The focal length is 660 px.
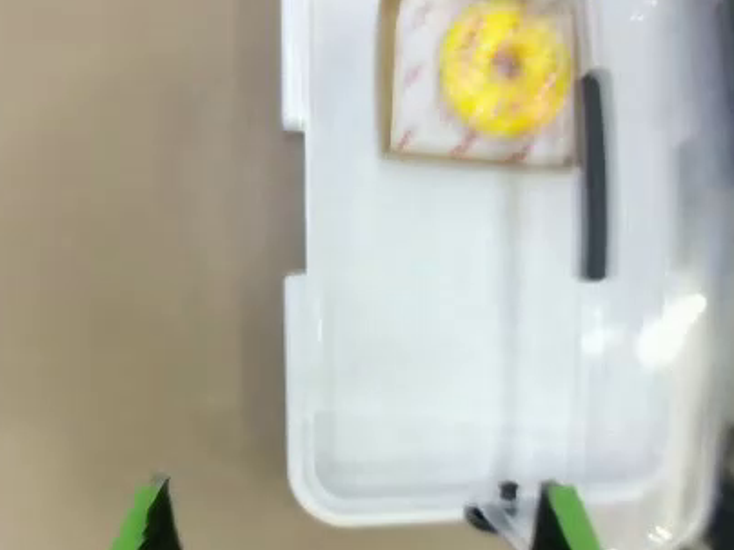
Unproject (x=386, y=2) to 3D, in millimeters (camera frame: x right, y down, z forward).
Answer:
(16, -197, 449)

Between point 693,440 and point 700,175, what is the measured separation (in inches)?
8.56

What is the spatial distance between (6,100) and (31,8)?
0.248 feet

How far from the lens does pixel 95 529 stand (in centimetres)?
47.4

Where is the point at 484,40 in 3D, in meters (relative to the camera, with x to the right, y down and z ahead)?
(0.083, -0.164, 0.437)

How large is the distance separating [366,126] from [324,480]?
25.9 cm

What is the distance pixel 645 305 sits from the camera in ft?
1.61

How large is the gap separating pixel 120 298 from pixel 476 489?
305 millimetres

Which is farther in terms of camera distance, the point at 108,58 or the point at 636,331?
the point at 636,331

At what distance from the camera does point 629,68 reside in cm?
47.6

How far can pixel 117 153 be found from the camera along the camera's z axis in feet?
1.49

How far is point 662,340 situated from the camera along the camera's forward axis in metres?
0.49

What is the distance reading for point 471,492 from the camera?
48.0 cm

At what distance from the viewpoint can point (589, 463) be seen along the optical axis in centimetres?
49.2

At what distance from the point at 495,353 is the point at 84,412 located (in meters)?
0.32

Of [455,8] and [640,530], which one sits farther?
[640,530]

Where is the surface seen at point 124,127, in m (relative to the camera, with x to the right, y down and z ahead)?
(-0.175, -0.110, 0.453)

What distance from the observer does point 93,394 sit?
46.6cm

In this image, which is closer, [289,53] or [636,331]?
[289,53]

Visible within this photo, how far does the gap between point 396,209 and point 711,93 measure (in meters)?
0.27

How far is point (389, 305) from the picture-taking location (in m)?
0.47
